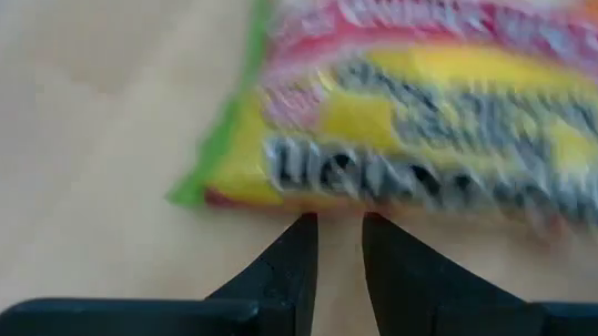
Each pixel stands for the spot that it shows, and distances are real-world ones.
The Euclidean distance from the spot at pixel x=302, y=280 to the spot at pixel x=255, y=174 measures 4.0 cm.
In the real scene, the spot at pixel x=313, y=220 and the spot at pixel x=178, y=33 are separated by 8.6 cm, point to point.
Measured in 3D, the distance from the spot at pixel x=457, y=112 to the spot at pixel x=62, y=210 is 12.5 cm.
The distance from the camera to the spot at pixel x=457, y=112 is 9.8 cm.
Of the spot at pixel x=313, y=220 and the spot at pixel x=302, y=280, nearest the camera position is the spot at pixel x=302, y=280.
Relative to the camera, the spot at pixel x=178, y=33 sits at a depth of 13.1 cm.
